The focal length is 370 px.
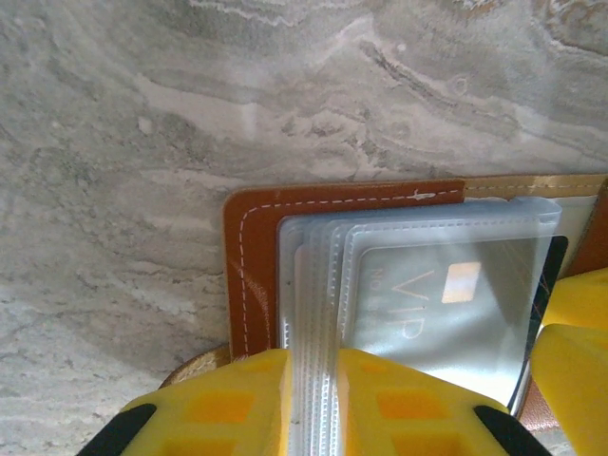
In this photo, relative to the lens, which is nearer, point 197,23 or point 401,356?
point 197,23

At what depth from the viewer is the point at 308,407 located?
99 mm

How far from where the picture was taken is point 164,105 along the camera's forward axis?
69 millimetres

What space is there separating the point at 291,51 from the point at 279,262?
44mm

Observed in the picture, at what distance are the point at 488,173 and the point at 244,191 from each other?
62mm

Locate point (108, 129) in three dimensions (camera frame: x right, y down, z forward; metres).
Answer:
(-0.037, -0.018, 0.069)

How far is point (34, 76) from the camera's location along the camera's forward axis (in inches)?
2.45

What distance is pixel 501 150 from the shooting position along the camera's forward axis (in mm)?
93

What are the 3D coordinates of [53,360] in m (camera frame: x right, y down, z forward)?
(-0.059, 0.030, 0.085)

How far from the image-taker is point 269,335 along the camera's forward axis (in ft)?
0.30

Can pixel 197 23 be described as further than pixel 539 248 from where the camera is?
No

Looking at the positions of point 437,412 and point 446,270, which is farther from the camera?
point 446,270

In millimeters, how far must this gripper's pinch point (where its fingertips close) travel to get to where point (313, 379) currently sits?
5

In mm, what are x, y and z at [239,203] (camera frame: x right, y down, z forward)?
(-15, -5, 79)

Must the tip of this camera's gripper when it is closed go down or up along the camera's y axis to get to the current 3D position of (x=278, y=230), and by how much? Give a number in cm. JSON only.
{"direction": "up", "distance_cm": 3.5}

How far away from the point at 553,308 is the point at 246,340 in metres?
0.09

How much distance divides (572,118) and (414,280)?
0.06 metres

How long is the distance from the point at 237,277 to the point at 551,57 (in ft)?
0.29

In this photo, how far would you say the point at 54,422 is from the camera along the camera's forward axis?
92mm

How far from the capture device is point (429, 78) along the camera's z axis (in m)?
0.08

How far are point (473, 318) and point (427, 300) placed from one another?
0.02 meters

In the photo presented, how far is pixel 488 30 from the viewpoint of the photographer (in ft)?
0.26

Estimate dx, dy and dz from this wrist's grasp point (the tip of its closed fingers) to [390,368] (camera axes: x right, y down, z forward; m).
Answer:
(0.016, -0.006, -0.015)

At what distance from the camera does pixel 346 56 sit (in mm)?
74

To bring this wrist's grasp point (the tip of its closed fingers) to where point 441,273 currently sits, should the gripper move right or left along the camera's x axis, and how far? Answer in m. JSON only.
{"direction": "right", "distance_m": 0.030}
